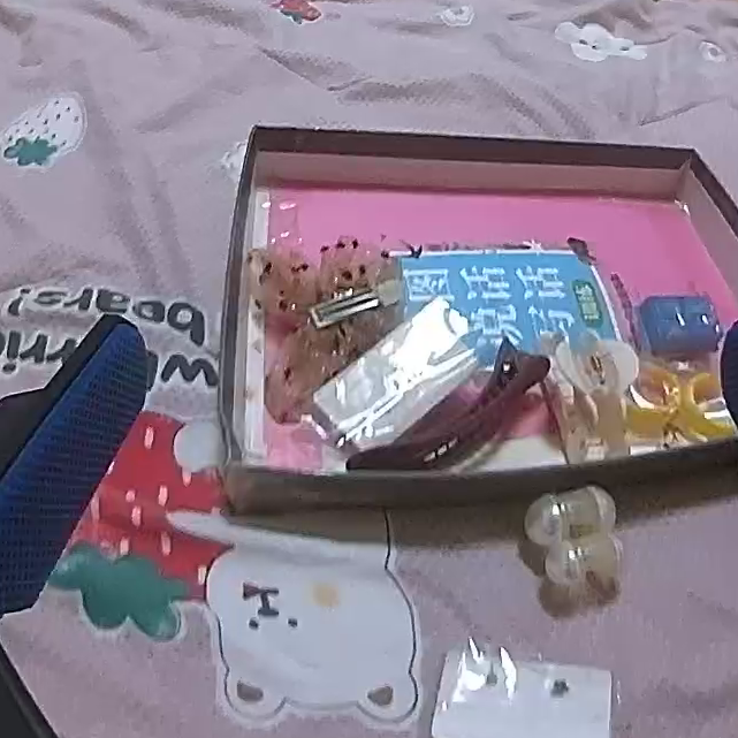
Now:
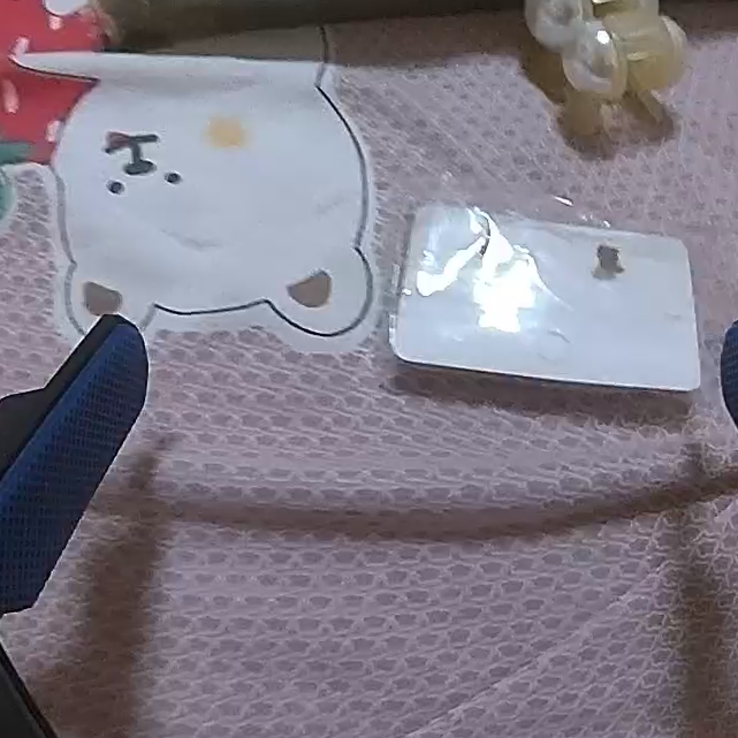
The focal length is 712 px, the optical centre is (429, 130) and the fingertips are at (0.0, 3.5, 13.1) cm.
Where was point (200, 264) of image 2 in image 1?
[312, 677]
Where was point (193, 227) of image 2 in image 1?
[307, 655]
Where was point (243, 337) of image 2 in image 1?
[340, 721]
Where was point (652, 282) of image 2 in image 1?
[586, 697]
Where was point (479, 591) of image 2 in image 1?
out of view
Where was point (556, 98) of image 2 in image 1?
[540, 575]
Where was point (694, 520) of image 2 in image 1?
out of view
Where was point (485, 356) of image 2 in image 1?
out of view
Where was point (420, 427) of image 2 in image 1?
out of view
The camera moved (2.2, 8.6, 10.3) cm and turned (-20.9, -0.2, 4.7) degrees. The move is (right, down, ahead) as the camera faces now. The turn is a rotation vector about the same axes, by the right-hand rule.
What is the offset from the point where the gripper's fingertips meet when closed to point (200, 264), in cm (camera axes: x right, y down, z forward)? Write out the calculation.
In image 1: (312, 677)
Lens distortion: significant, but it mostly cancels in the depth
Corrected for the turn = (312, 677) rotated by (20.9, 0.2, -4.7) degrees = (362, 349)
Disparity in x = 362 − 200 = 162 px
Pixels from centre = 362 − 429 = -67 px
Depth = (focal length × move right − pixels from centre × move ahead) / disparity = (712 × 2.2 − (-67) × 10.3) / 162 = (1566.4 − (-690.1)) / 162 = 2256.5 / 162 = 13.9 cm
Right of the camera ≈ -4.7 cm
Down from the camera ≈ 2.8 cm
Offset = (right, down, depth) − fingertips = (-4.7, 2.8, 13.9) − (0.0, 3.5, 13.1) = (-4.7, -0.7, 0.8) cm
Between the fingers? maybe
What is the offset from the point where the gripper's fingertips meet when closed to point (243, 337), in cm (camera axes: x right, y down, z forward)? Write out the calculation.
In image 1: (340, 721)
Lens distortion: significant, but it mostly cancels in the depth
Corrected for the turn = (340, 721) rotated by (20.9, 0.2, -4.7) degrees = (389, 376)
Disparity in x = 389 − 243 = 146 px
Pixels from centre = 389 − 429 = -40 px
Depth = (focal length × move right − pixels from centre × move ahead) / disparity = (712 × 2.2 − (-40) × 10.3) / 146 = (1566.4 − (-412)) / 146 = 1978.4 / 146 = 13.6 cm
Right of the camera ≈ -3.8 cm
Down from the camera ≈ 4.2 cm
Offset = (right, down, depth) − fingertips = (-3.8, 4.2, 13.6) − (0.0, 3.5, 13.1) = (-3.8, 0.7, 0.5) cm
Between the fingers? maybe
